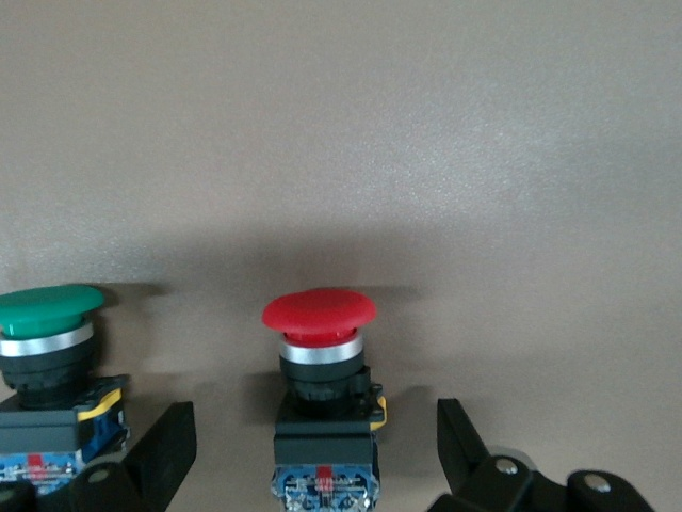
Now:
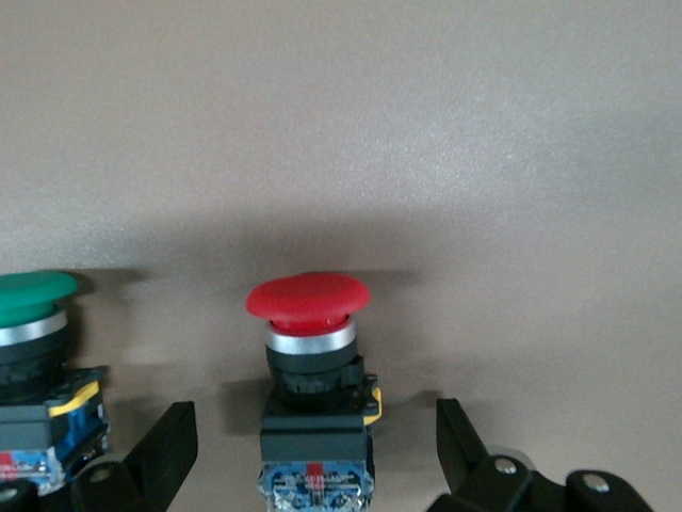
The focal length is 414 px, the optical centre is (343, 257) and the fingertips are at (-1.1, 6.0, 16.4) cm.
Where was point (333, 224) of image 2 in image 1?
[341, 243]
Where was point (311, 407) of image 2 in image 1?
[321, 413]
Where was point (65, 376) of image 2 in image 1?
[90, 383]
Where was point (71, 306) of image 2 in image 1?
[98, 318]
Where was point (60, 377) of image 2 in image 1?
[85, 384]
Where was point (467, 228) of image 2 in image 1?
[466, 248]
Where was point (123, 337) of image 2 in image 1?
[143, 347]
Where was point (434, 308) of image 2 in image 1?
[435, 322]
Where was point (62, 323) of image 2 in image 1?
[89, 334]
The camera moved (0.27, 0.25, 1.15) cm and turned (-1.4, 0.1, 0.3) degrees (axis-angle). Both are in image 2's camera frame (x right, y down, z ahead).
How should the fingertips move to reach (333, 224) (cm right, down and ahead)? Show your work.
In image 1: (341, 243)
Lens distortion: small
Corrected for the turn = (341, 243) rotated by (1.4, -0.1, -0.3) degrees = (340, 233)
Parallax in y = 233 − 224 = 9 px, too small to triangulate
Depth by eye ≈ 14.9 cm
Right of the camera = (x − centre x) × depth / focal length = (333 − 343) × 14.9 / 414 = -0.4 cm
Down from the camera = (y − centre y) × depth / focal length = (224 − 257) × 14.9 / 414 = -1.2 cm
Offset = (right, down, depth) − fingertips = (-0.4, -1.2, 14.9) − (-1.1, 6.0, 16.4) = (0.7, -7.2, -1.5) cm
Between the fingers? no
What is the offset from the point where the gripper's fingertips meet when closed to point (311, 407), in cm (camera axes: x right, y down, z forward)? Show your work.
In image 1: (321, 413)
Lens distortion: small
Corrected for the turn = (321, 413) rotated by (1.4, -0.1, -0.3) degrees = (321, 402)
Parallax in x = 321 − 311 = 10 px
Pixels from centre = 321 − 343 = -22 px
Depth = (focal length × move right − pixels from centre × move ahead) / parallax = (414 × 0.27 − (-22) × 1.15) / 10 = (111.78 − (-25.3)) / 10 = 137.08 / 10 = 13.7 cm
Right of the camera = (x − centre x) × depth / focal length = (311 − 343) × 13.7 / 414 = -1.1 cm
Down from the camera = (y − centre y) × depth / focal length = (407 − 257) × 13.7 / 414 = 5.0 cm
Offset = (right, down, depth) − fingertips = (-1.1, 5.0, 13.7) − (-1.1, 6.0, 16.4) = (0.0, -1.0, -2.7) cm
Between the fingers? maybe
